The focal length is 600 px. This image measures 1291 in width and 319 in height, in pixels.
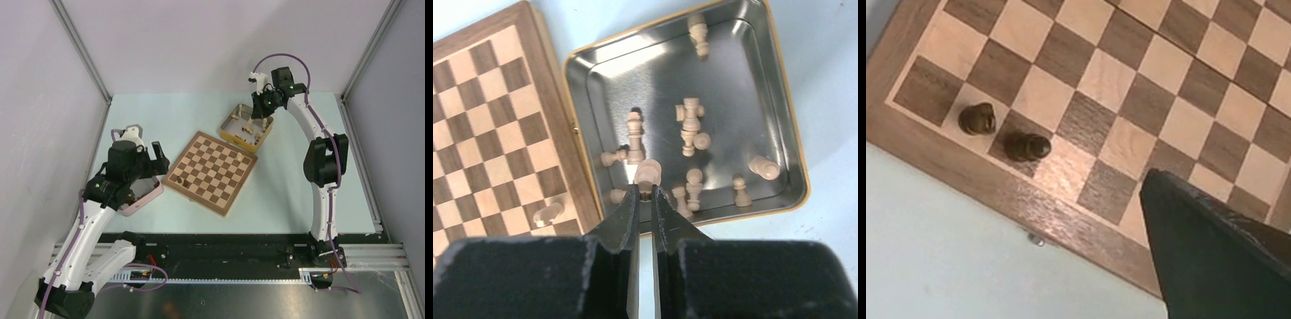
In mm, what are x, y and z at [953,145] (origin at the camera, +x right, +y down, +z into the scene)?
(-70, -8, 329)

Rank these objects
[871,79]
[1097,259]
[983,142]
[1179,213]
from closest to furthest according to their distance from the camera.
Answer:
[1179,213]
[871,79]
[983,142]
[1097,259]

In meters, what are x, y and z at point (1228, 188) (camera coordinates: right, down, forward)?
(0.092, 0.017, 0.402)

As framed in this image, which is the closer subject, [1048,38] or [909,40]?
[909,40]

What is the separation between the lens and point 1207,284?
0.12m

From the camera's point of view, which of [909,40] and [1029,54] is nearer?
[909,40]

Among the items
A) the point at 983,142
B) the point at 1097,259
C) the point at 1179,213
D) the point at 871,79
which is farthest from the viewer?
the point at 1097,259

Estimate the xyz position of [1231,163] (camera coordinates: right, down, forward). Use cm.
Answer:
(9.4, 0.2, 40.3)

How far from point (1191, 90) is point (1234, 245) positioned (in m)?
0.30

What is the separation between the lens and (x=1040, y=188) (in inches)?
13.79

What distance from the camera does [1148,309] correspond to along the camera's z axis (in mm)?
407

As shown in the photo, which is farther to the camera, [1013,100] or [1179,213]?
[1013,100]

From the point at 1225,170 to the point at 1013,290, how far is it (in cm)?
15.3

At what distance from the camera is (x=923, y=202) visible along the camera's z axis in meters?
0.35

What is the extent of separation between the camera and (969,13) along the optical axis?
33.2cm

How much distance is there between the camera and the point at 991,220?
36.3cm

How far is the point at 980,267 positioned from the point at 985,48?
5.09 inches

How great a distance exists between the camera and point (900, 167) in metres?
0.34

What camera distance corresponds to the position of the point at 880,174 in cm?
33.5

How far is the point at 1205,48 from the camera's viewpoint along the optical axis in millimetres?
395

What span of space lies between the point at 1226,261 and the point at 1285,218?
1.086ft

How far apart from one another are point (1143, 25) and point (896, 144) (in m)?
0.17

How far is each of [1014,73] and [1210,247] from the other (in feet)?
0.81
